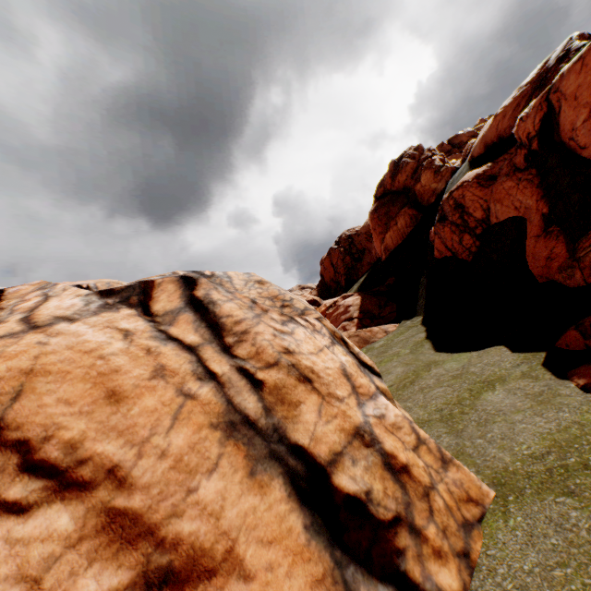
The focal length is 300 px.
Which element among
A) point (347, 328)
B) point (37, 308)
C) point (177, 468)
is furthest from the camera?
point (347, 328)

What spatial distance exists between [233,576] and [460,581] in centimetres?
338

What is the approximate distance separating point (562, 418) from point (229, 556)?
287 inches

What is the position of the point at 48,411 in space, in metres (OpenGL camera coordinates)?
(-3.26, -1.53, -3.90)

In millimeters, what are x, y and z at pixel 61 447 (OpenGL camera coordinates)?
(-2924, -1898, -3691)

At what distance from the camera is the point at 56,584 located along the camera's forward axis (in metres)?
2.91

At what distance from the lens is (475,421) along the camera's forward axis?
25.1 ft

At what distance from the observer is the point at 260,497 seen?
4.14 metres

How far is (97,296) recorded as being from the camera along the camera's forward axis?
232 inches

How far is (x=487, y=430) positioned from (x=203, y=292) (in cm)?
748

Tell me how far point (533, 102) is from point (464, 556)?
17.4 meters

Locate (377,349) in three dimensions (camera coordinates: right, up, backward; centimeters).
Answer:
(482, -319, -1744)

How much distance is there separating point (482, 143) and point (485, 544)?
21428mm

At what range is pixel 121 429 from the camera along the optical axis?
4062mm

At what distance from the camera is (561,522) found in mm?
4602

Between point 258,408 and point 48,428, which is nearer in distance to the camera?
point 48,428

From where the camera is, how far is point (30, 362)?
13.9ft

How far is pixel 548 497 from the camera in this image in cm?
504

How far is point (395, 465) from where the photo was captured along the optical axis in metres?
5.24

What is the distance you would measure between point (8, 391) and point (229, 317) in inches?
139

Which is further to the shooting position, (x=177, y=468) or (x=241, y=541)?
(x=177, y=468)

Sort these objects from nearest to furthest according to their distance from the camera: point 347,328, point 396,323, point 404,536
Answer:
point 404,536 < point 396,323 < point 347,328

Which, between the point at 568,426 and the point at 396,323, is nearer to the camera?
the point at 568,426
